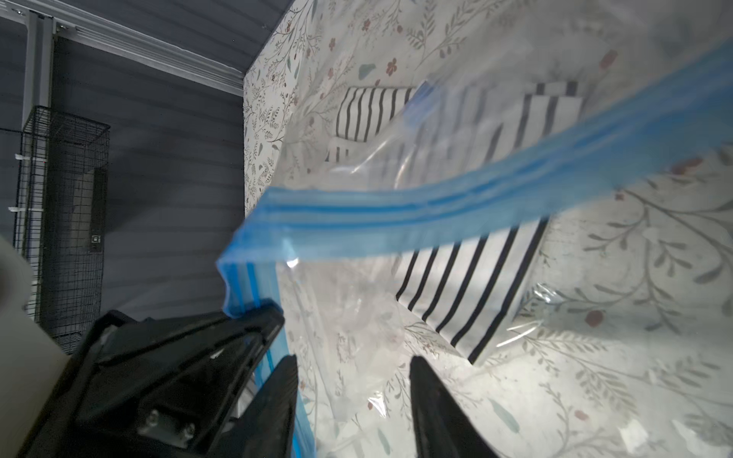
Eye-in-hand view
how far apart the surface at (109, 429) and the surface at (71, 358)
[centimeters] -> about 4.8cm
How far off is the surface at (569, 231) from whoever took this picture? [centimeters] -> about 17.2cm
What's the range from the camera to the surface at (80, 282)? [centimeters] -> about 50.6cm
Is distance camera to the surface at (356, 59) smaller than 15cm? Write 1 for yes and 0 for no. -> 0
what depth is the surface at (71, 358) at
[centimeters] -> about 12.4cm
